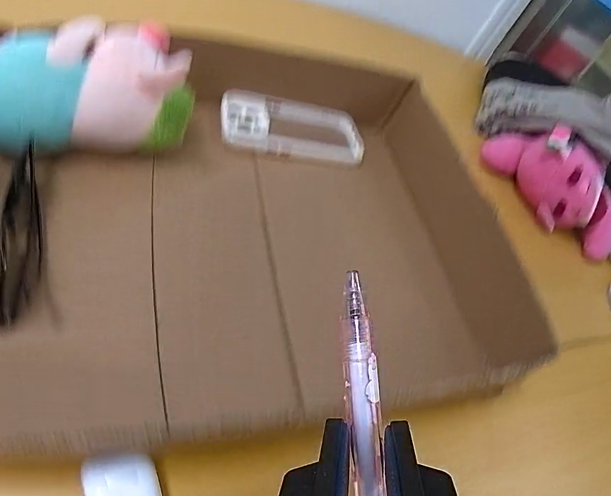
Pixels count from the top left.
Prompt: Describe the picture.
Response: A gripper holds a clear pinkish pen over a shallow cardboard box containing a plush toy and a clear case, with another pink plush toy outside the box.

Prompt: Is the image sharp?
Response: No, it's somewhat blurry

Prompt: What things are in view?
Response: Cardboard box, pen, plush toys, clear case, gripper

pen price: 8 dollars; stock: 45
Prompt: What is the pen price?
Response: 8 dollars

Prompt: How far back from the lens is the pink plush at pixel x=566, y=185 in cm? Return JSON.
Response: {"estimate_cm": 48.5}

Prompt: If I'm looking through this camera, how far away is the cardboard box at pixel x=226, y=270 in cm? Return JSON.
Response: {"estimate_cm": 31.1}

Prompt: Is the plush pig at pixel x=85, y=93 out past 40 cm from the camera? Return JSON.
Response: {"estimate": false}

